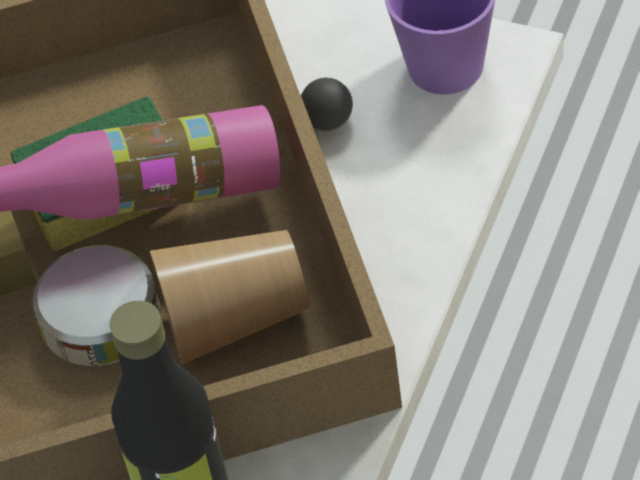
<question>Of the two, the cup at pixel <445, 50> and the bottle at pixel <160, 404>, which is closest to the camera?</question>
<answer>the bottle</answer>
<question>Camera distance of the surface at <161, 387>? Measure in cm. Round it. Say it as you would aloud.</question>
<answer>one hundred thirty-four centimetres</answer>
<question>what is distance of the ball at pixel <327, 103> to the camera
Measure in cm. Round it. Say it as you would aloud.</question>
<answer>one hundred sixty-five centimetres</answer>
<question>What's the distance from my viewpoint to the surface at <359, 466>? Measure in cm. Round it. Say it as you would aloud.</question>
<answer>one hundred fifty centimetres</answer>
